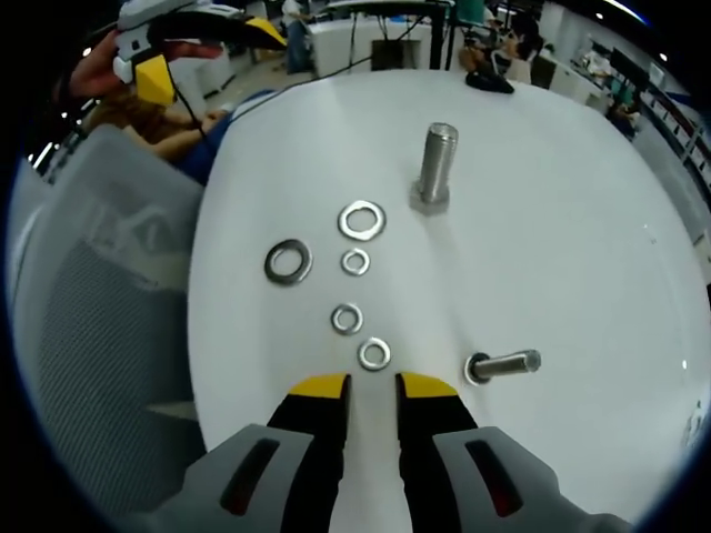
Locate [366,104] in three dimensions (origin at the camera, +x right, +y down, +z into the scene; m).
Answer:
(0.003, -0.222, 0.258)

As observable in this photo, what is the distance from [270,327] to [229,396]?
5.8 cm

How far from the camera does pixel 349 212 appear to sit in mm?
174

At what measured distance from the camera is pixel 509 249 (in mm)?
152

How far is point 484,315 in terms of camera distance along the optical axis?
0.436ft

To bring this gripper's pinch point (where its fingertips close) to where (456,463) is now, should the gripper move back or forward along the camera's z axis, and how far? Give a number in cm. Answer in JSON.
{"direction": "back", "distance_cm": 8.2}

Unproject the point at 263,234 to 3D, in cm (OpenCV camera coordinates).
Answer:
(-7.8, -2.9, 17.3)

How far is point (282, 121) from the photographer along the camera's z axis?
0.843ft

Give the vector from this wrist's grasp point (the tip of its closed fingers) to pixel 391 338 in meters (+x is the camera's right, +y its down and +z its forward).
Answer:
(0.012, -0.023, 0.007)

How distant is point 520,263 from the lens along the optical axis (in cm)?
14.6

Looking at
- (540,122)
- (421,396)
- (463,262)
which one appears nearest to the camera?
(421,396)

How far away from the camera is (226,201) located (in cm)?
19.7

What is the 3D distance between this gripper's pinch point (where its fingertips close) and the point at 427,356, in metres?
0.04

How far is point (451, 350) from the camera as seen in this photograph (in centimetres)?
12.6

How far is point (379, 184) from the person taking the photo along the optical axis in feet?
0.61

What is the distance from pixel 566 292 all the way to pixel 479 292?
0.268 ft

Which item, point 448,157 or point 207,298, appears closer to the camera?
point 448,157

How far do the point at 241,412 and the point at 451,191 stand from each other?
226 mm

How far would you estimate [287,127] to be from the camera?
247 mm

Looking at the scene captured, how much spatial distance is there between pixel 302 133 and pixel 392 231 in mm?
175

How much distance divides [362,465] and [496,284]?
0.14 m

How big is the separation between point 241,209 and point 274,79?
12.435ft

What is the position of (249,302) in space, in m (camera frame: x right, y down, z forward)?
(-0.079, 0.021, 0.149)

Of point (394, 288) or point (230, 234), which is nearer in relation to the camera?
point (394, 288)

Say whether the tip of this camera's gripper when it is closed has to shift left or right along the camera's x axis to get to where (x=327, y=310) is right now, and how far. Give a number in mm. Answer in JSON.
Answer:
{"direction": "left", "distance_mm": 26}

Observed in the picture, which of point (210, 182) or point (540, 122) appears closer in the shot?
point (210, 182)

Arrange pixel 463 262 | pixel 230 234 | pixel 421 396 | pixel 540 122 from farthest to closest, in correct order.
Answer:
pixel 540 122, pixel 230 234, pixel 463 262, pixel 421 396
